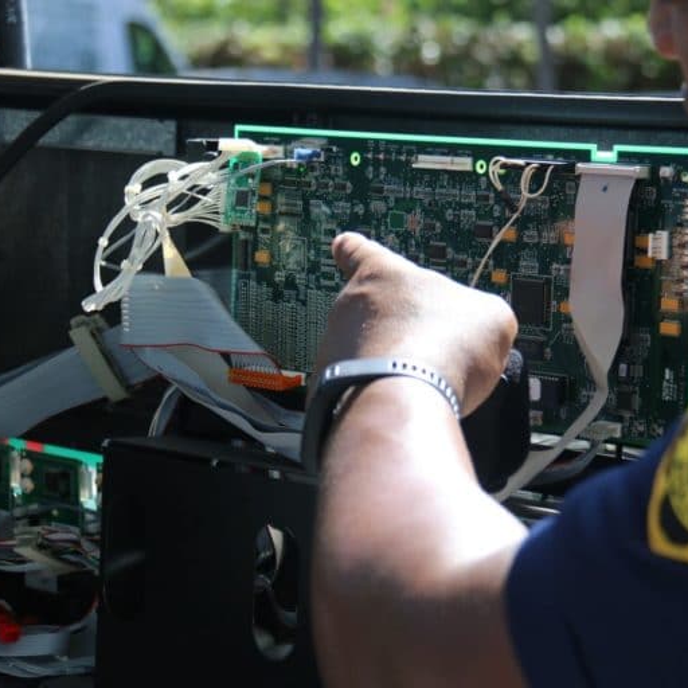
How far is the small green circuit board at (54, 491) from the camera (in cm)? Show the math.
Edge pixels: (21, 452), (90, 533)
True span ≈ 15.7 cm
Span in the image = √((90 − 21)² + (533 − 452)²) = 106 px
Focal length ≈ 1510 px
Depth = focal length × true span / span in the image = 1510 × 15.7 / 106 = 223.7 cm
